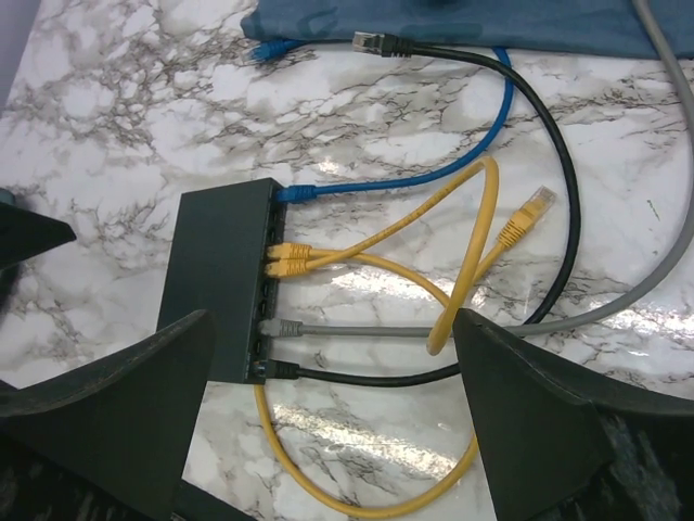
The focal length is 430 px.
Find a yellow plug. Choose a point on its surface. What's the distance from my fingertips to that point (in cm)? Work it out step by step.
Where the fingertips would meet: pixel (332, 319), depth ≈ 14.9 cm
Yellow plug: pixel (536, 206), depth ≈ 25.9 cm
Ahead = object depth - fingertip depth = 25.9 - 14.9 = 11.0 cm
Right of the fingertips ≈ 12.0 cm
Down from the fingertips ≈ -5.4 cm
Straight-line distance = sqrt(ahead^2 + right^2 + down^2) = sqrt(11.0^2 + 12.0^2 + (-5.4)^2) = 17.2 cm
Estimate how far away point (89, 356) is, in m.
0.426
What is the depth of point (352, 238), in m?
0.321
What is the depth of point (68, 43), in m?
0.583
